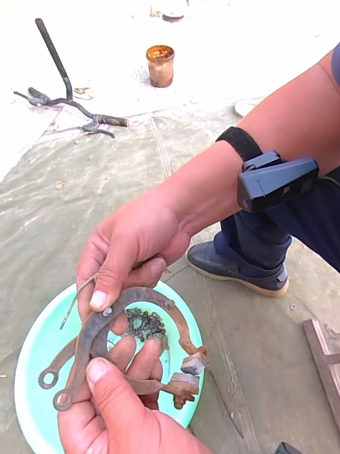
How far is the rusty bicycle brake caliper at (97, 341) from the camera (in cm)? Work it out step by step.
Edge pixels: (43, 370), (204, 369)
Actual span ≈ 13.2 cm
Span in the image = √((204 − 43)² + (370 − 369)²) = 161 px
Focal length ≈ 270 px
Depth = focal length × actual span / span in the image = 270 × 13.2 / 161 = 22.1 cm
